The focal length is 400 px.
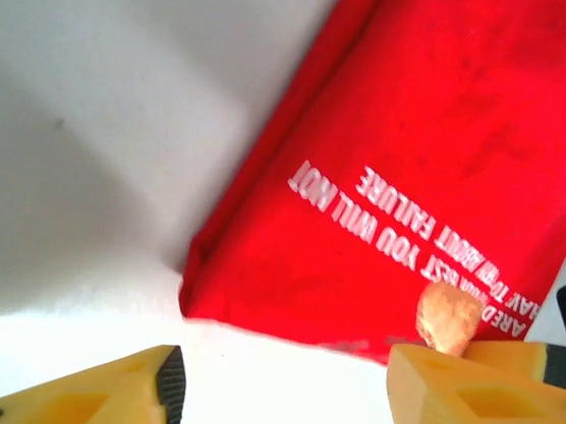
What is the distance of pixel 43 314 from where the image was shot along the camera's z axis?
10.1 cm

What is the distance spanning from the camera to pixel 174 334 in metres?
0.13

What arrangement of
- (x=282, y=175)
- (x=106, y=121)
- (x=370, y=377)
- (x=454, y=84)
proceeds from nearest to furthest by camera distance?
(x=106, y=121), (x=282, y=175), (x=454, y=84), (x=370, y=377)

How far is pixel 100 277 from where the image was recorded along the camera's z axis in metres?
0.11

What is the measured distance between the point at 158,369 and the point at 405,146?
107mm

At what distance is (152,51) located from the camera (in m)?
0.09

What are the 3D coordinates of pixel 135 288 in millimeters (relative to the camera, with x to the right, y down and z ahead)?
(-42, 22, 113)

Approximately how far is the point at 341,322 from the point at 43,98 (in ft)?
0.41

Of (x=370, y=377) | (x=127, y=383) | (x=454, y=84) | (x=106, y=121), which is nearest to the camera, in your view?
(x=127, y=383)

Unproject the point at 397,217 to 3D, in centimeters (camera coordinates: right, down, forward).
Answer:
(4.3, 0.2, 15.1)

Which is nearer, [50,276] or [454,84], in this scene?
[50,276]

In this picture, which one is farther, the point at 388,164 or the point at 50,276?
the point at 388,164

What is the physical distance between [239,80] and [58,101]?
4.5 cm

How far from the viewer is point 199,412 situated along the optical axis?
0.483ft

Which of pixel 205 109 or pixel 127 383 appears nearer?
pixel 127 383

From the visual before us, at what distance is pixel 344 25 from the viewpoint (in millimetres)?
118

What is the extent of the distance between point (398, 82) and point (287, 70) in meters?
0.04

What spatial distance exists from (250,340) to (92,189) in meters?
0.08

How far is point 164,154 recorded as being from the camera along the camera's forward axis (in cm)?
10.4

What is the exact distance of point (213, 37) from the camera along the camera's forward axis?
0.330 feet

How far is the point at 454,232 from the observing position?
0.17m

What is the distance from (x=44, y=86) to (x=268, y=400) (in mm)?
144

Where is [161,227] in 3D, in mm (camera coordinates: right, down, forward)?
(-34, 4, 111)
